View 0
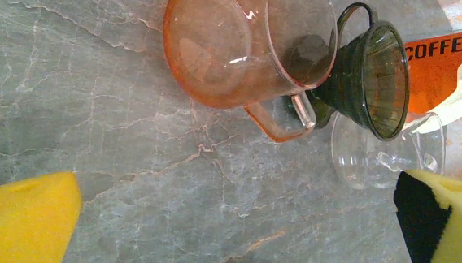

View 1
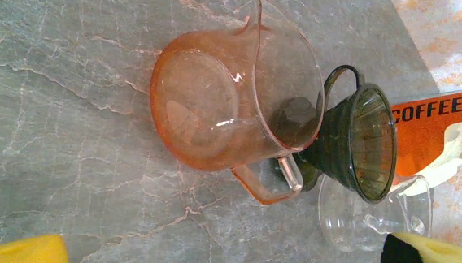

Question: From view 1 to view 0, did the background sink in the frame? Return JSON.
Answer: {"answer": "no"}

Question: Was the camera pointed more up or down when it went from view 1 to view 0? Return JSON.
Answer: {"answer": "down"}

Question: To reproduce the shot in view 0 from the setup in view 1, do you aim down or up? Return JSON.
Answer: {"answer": "down"}

